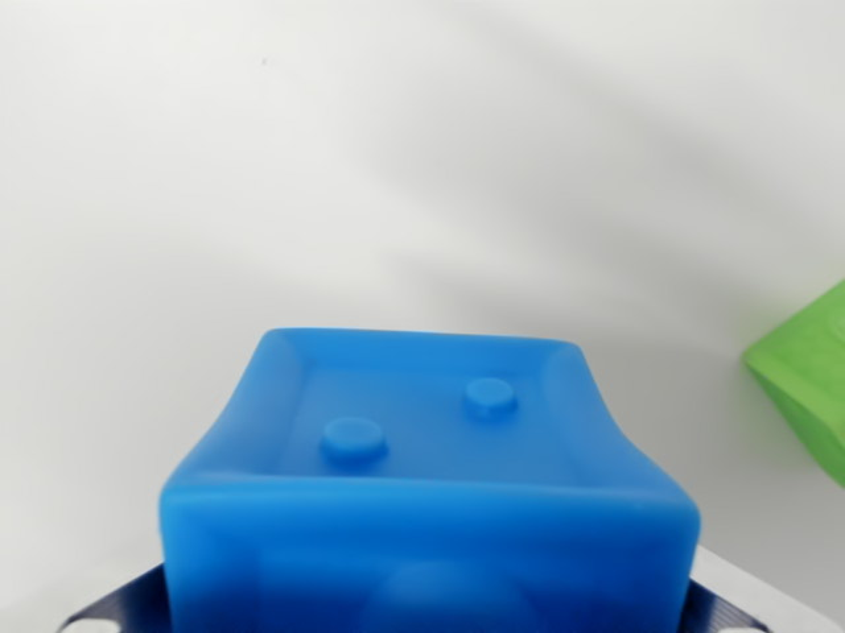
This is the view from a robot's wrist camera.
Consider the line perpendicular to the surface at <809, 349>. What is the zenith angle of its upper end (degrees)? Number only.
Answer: 89
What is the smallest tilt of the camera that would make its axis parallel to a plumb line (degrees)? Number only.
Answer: 16
